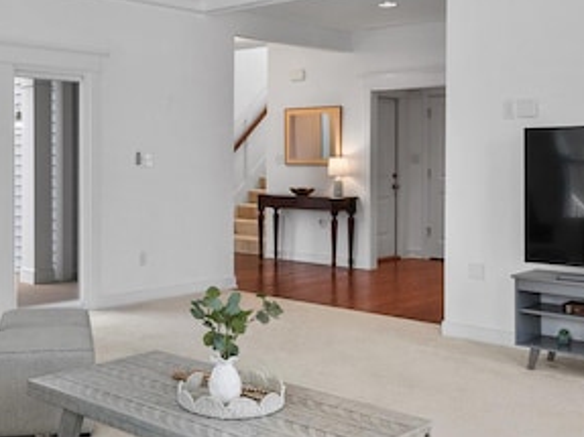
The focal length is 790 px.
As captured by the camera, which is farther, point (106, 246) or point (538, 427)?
point (106, 246)

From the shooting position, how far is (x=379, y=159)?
30.2 feet

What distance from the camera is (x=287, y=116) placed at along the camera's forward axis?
949cm

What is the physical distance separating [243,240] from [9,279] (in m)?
4.67

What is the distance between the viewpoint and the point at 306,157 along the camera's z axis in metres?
9.38

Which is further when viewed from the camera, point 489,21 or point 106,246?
point 106,246

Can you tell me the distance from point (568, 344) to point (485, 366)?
0.49 meters

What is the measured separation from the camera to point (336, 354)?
5134 millimetres

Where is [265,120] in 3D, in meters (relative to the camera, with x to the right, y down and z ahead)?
(-0.38, -1.38, 11.02)

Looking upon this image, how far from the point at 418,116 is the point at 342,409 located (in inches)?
308

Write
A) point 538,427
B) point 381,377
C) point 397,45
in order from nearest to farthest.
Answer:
point 538,427 < point 381,377 < point 397,45

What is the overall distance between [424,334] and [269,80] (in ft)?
15.7

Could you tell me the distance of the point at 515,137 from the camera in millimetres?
5358

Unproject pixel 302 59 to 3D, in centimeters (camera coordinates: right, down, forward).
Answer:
(11, -189, 933)

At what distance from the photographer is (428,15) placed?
25.5ft

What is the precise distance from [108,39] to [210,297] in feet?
14.3

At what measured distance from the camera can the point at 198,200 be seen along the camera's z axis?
23.6 ft

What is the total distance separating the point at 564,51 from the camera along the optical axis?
5.13 meters

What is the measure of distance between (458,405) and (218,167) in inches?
150

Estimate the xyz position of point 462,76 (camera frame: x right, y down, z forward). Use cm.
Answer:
(116, -99, 553)

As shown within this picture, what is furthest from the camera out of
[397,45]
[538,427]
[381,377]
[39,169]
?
[397,45]

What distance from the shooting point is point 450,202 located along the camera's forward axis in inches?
224

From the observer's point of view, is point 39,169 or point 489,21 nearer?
point 489,21
